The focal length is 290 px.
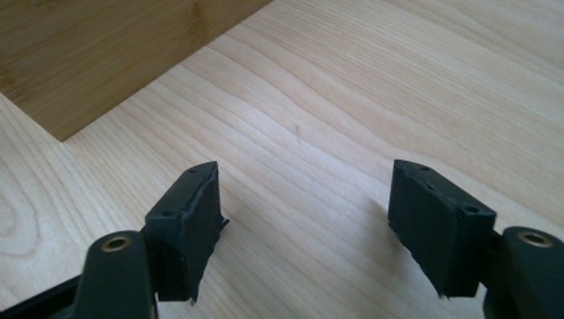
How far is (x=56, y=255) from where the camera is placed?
0.101 m

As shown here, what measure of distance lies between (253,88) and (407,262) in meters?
0.100

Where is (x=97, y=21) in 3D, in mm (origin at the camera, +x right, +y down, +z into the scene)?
(-70, -53, 110)

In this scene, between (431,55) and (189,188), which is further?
(431,55)

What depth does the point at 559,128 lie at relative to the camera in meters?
0.127

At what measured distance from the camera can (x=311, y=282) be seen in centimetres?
9.6

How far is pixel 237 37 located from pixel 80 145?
96 millimetres

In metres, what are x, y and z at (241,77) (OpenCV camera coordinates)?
(-0.020, -0.041, 0.145)

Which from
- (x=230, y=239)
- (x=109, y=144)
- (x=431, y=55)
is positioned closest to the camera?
(x=230, y=239)

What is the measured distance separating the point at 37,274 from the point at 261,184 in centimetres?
8.2

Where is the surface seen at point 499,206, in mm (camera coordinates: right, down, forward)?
(83, 18, 109)

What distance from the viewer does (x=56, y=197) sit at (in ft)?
0.368

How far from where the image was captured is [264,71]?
0.148 metres

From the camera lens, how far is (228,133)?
12.7 cm

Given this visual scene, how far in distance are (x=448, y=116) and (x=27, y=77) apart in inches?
6.68

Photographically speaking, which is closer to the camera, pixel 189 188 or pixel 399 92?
pixel 189 188

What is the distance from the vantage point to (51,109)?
114 mm

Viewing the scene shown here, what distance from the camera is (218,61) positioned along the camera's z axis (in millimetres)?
151

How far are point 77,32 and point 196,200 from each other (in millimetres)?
87

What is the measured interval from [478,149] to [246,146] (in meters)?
0.098

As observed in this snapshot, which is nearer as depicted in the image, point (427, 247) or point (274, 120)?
point (427, 247)

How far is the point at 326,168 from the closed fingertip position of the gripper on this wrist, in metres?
0.011

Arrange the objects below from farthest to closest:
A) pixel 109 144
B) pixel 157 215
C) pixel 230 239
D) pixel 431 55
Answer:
pixel 431 55 > pixel 109 144 > pixel 230 239 > pixel 157 215

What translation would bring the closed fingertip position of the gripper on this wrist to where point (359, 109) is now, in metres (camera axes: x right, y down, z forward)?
(0.027, -0.030, 0.022)

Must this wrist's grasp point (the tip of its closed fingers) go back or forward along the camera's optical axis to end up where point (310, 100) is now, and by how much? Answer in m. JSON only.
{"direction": "forward", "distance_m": 0.025}

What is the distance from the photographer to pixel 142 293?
49 mm

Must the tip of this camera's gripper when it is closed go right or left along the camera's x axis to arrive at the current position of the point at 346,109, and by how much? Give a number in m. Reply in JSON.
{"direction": "right", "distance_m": 0.021}
